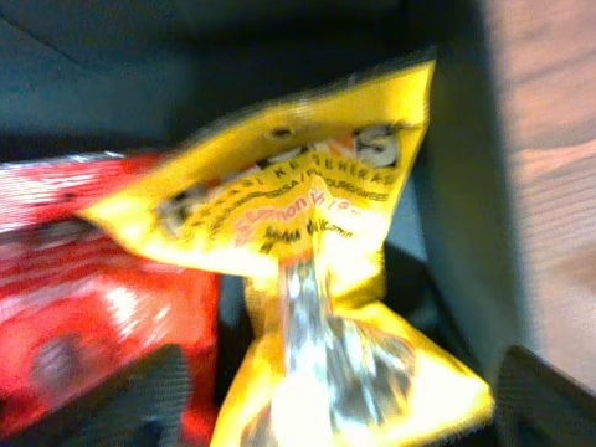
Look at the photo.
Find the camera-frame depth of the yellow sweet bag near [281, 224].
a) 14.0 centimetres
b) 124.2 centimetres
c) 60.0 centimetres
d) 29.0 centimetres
a
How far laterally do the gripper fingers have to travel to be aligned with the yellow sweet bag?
Left 1.9 centimetres
